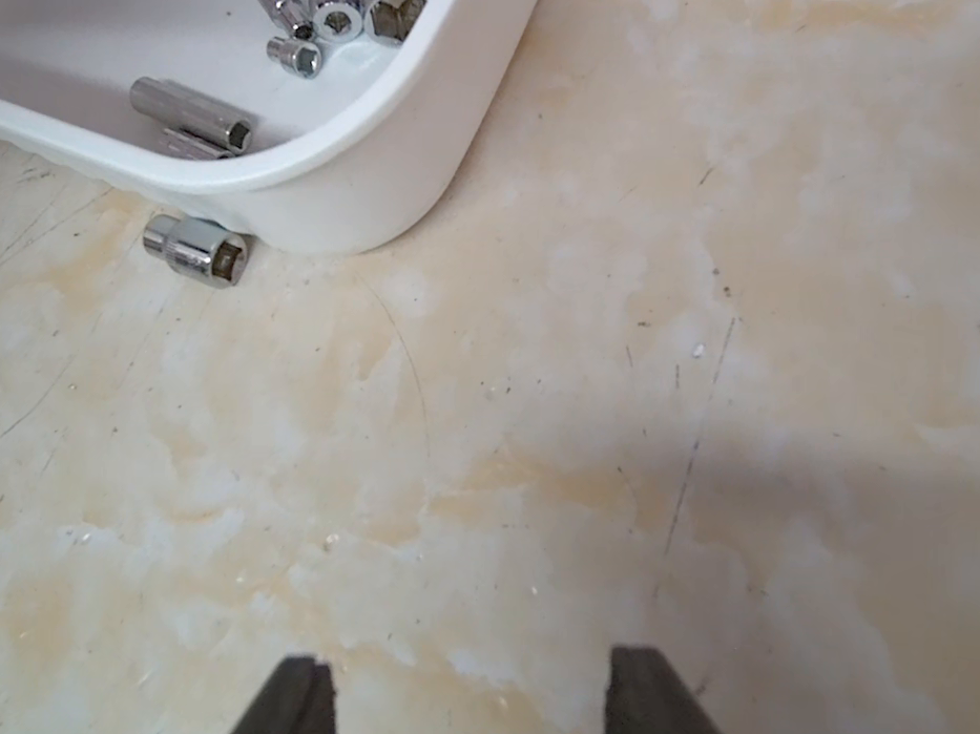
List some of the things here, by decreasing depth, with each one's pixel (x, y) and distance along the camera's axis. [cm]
1. silver metal socket: [171, 104]; 24.2 cm
2. silver metal socket: [305, 59]; 23.9 cm
3. silver metal socket: [205, 251]; 21.1 cm

